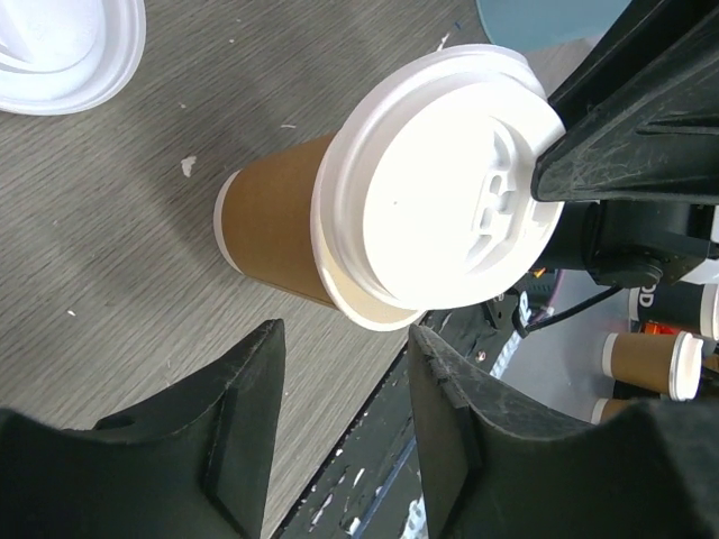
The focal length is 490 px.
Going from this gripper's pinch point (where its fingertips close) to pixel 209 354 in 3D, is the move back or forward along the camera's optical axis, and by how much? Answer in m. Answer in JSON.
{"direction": "forward", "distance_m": 0.093}

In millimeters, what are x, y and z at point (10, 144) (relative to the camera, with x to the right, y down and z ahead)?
(-129, -46, 177)

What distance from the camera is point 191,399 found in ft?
0.277

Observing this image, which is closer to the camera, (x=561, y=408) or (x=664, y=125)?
(x=664, y=125)

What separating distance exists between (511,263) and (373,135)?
6.9 centimetres

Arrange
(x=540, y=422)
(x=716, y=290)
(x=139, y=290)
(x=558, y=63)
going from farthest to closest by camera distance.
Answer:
(x=716, y=290) → (x=558, y=63) → (x=139, y=290) → (x=540, y=422)

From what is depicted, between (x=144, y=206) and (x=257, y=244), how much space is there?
57 millimetres

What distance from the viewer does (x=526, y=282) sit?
0.484 metres

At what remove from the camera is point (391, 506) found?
0.351 m

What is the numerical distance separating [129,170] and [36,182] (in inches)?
1.43

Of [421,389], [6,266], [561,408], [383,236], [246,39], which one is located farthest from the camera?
[561,408]

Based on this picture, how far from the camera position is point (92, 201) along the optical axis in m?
0.198

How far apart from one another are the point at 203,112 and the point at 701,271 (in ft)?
1.177

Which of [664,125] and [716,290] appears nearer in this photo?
[664,125]

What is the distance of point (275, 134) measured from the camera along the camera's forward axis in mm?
263

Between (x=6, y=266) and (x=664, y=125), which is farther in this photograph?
(x=6, y=266)

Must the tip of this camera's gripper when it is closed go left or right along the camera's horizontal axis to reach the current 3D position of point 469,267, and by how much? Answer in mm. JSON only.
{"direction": "right", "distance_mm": 42}

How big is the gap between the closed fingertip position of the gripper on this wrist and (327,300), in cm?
3.6

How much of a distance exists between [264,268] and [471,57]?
11.8 cm

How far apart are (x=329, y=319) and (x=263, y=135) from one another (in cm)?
11.5

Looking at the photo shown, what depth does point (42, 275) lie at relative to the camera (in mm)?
186

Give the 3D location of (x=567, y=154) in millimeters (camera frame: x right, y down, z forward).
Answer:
(65, -36, 152)

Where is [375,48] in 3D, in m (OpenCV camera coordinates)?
(0.010, -0.143, 0.315)

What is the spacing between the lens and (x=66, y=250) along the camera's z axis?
19.2 centimetres

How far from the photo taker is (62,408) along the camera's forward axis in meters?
0.194

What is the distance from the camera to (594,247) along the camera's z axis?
39.6 centimetres

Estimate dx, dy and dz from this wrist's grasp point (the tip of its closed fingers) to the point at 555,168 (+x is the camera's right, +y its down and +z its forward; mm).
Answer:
(67, -51, 5)
